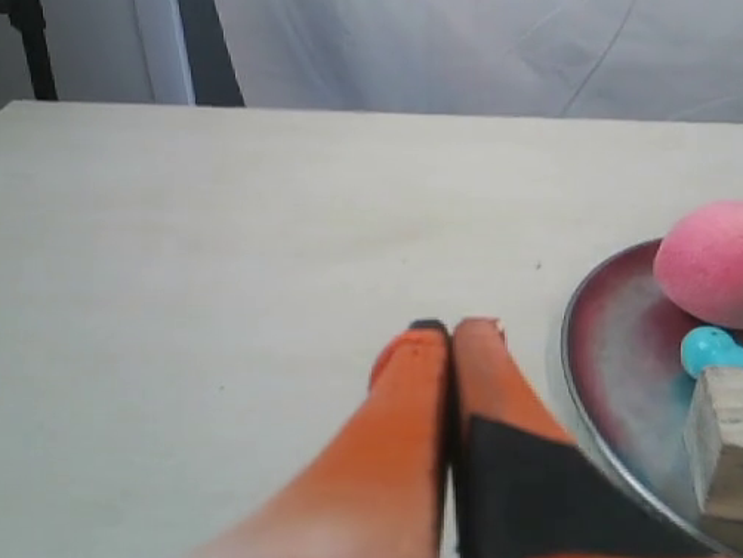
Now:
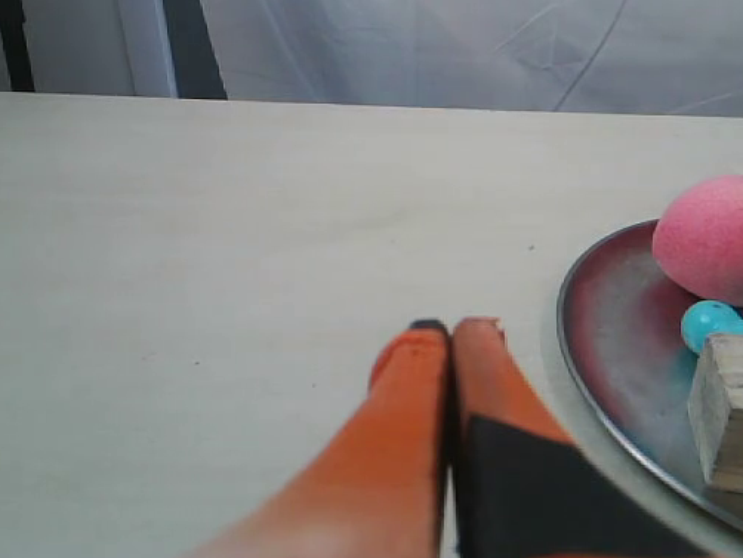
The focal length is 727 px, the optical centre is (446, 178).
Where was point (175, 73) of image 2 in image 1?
[189, 68]
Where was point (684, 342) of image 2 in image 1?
[683, 367]
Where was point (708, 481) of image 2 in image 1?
[701, 510]
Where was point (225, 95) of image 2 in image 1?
[242, 101]
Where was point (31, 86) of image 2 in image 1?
[51, 89]
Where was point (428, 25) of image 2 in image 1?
[438, 28]
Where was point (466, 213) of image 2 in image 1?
[475, 229]
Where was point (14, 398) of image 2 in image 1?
[48, 420]
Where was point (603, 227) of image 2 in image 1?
[607, 243]
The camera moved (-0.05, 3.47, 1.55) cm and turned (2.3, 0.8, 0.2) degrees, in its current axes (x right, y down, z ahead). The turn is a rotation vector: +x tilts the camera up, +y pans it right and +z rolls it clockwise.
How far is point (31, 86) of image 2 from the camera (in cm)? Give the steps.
In image 1: (51, 89)
Lens distortion: small
Corrected for the turn = (51, 89) rotated by (-2.3, -0.8, -0.2) degrees = (39, 119)
Disparity in y = 119 - 86 = 33 px
Pixels from centre = 119 - 178 = -59 px
Depth = (focal length * move down - pixels from centre * move ahead) / disparity = (727 * 3.47 - (-59) * 1.55) / 33 = (2522.69 - (-91.45)) / 33 = 2614.14 / 33 = 79.2 cm
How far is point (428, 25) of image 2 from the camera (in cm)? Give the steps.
In image 1: (438, 28)
Lens distortion: small
Corrected for the turn = (438, 28) rotated by (-2.3, -0.8, -0.2) degrees = (427, 58)
Disparity in y = 58 - 25 = 33 px
Pixels from centre = 58 - 178 = -120 px
Depth = (focal length * move down - pixels from centre * move ahead) / disparity = (727 * 3.47 - (-120) * 1.55) / 33 = (2522.69 - (-186)) / 33 = 2708.69 / 33 = 82.1 cm
